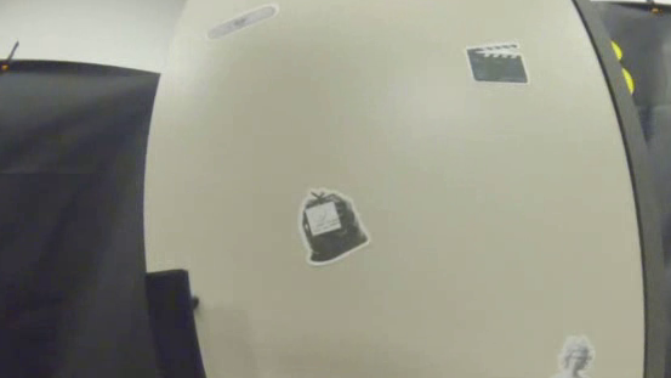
Report the depth value at point 443,359. Give it in centimetres.
24.9 cm or so.
please estimate depth for point 448,218
Give it in centimetres.
Roughly 27.2 cm.
point 475,43 vs point 557,261, which is further away
Point 475,43 is the farther one.
What's the distance from my viewpoint to point 552,152, in centimetres?
Looks like 25.2 cm.
What distance is point 597,24 from the camera at, in centimetres?
The depth is 25.7 cm.
How far back from the lens is point 568,257, in centimetres?
23.0 cm.
